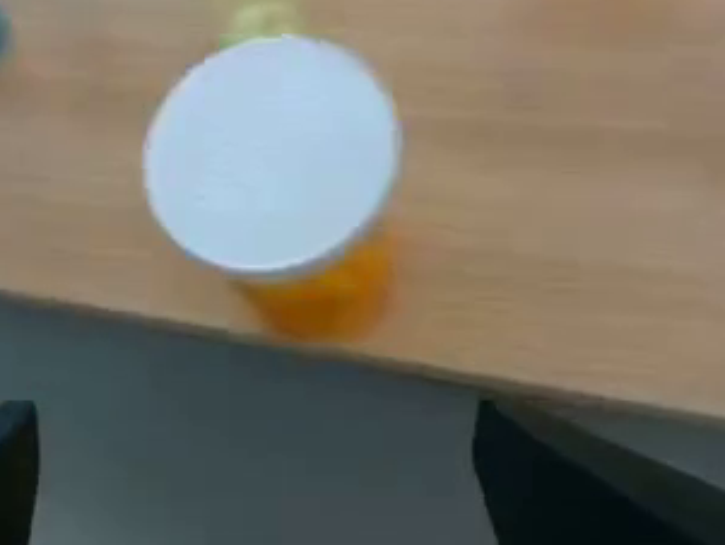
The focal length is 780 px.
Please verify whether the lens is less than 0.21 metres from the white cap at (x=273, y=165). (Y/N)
Y
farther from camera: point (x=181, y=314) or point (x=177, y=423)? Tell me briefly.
Point (x=177, y=423) is the more distant one.
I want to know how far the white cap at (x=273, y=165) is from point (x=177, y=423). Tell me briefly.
It's about 0.124 metres.
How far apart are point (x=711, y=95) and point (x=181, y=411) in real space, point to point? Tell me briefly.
That's roughly 0.161 metres.
